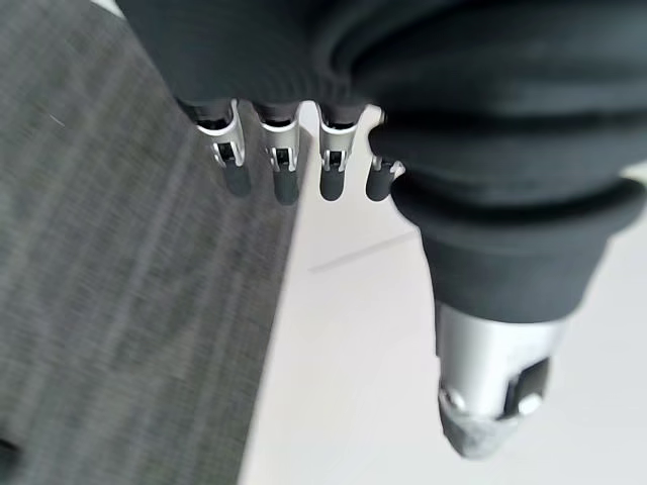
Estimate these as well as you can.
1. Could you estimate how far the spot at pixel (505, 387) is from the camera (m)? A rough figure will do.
0.06 m.
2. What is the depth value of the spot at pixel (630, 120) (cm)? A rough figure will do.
4 cm.
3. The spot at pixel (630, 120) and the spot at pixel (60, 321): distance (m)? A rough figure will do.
0.60 m.
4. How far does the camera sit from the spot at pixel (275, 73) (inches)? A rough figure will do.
3 in.
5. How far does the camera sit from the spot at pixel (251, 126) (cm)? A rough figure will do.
75 cm.
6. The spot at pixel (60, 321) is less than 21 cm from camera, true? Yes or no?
No.
